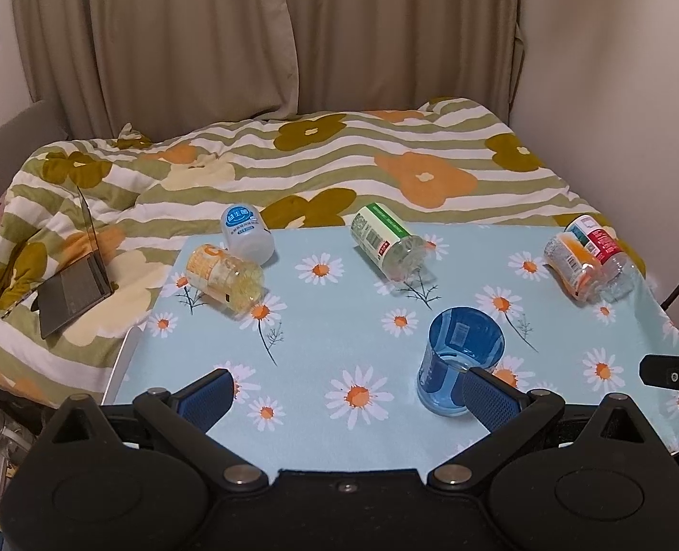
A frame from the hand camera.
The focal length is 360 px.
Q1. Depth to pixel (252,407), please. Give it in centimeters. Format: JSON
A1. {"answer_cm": 32.2}

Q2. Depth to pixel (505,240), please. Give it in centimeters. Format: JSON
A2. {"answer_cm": 48.9}

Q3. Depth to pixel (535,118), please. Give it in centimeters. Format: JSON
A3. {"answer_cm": 115.8}

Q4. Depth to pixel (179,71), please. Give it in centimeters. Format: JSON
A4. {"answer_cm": 123.3}

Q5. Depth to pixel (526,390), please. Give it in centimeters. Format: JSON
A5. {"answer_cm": 31.8}

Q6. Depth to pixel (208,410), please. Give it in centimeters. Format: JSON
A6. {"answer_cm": 11.7}

